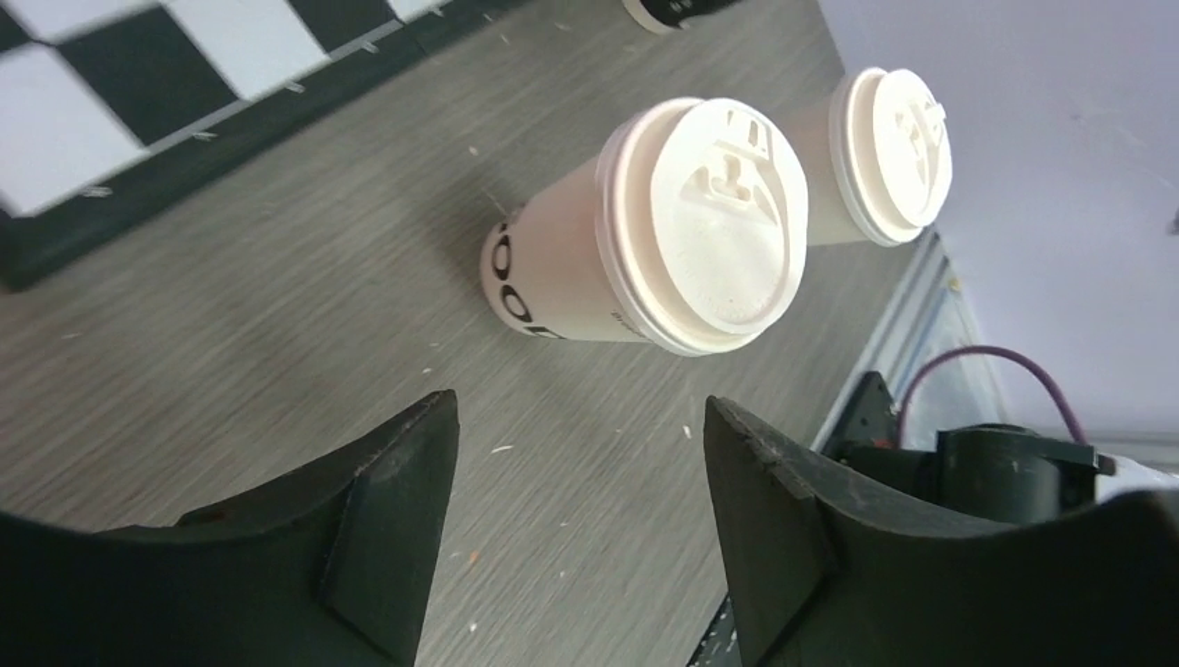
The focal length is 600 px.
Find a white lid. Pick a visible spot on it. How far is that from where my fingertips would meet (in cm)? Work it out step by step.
Where the fingertips would meet: pixel (579, 409), depth ≈ 14.9 cm
White lid: pixel (730, 202), depth ≈ 20.0 cm
Forward = object depth − fingertip depth = 20.0 − 14.9 = 5.1 cm
Right of the fingertips ≈ 4.9 cm
Down from the fingertips ≈ -6.3 cm
Straight-line distance = √(forward² + right² + down²) = √(5.1² + 4.9² + (-6.3)²) = 9.5 cm
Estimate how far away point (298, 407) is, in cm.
22.2
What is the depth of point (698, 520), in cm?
35.4
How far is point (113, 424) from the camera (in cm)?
18.7
